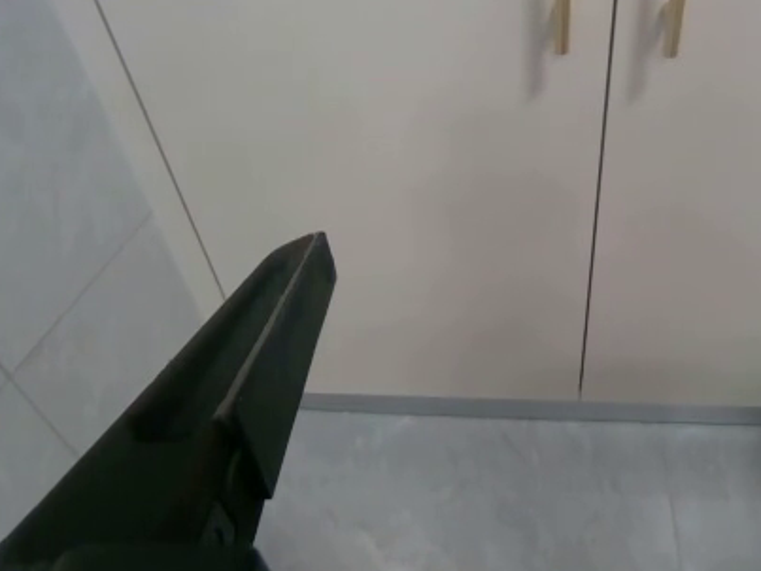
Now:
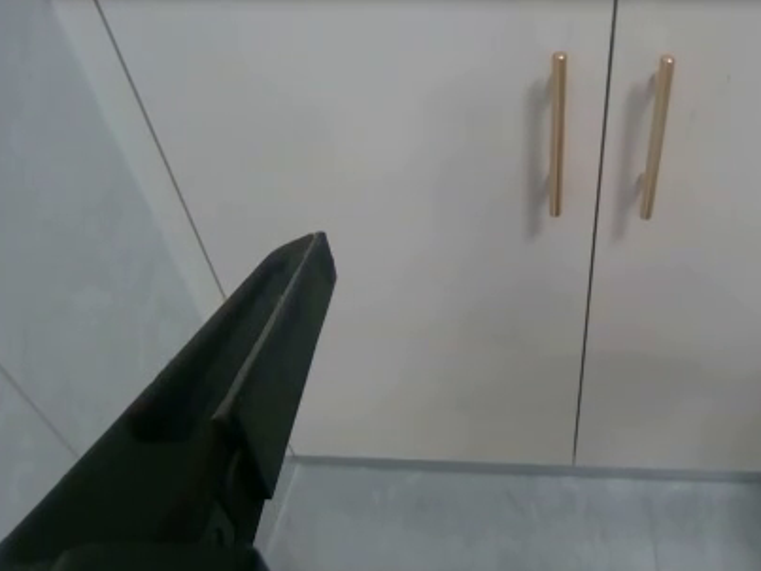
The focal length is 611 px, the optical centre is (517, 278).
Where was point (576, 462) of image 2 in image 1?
[583, 397]
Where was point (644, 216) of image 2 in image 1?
[669, 55]
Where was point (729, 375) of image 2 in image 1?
[759, 281]
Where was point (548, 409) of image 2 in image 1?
[551, 329]
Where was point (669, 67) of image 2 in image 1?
out of view
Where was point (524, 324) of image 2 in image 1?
[524, 216]
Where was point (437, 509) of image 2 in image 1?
[427, 456]
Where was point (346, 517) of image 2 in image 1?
[326, 464]
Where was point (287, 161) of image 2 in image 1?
out of view
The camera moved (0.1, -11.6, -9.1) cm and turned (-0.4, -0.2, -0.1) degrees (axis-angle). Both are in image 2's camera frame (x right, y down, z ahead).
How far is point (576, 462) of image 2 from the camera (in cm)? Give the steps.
Same point in image 1: (583, 397)
Lens distortion: small
Corrected for the turn = (583, 397) rotated by (0.4, 0.2, 0.1) degrees = (585, 393)
Parallax in y = 393 − 462 = -69 px
Pixels from centre = 393 − 278 = 115 px
Depth = (focal length × move down − pixels from centre × move ahead) ÷ parallax = (611 × (-11.6) − 115 × (-9.1)) ÷ (-69) = (-7087.6 − (-1046.5)) ÷ (-69) = -6041.1 ÷ (-69) = 87.6 cm
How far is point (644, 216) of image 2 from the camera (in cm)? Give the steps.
Same point in image 1: (669, 55)
Lens distortion: small
Corrected for the turn = (669, 55) rotated by (0.4, 0.2, 0.1) degrees = (672, 50)
Parallax in y = 50 − 216 = -166 px
Pixels from centre = 50 − 278 = -228 px
Depth = (focal length × move down − pixels from centre × move ahead) ÷ parallax = (611 × (-11.6) − (-228) × (-9.1)) ÷ (-166) = (-7087.6 − 2074.8) ÷ (-166) = -9162.4 ÷ (-166) = 55.2 cm
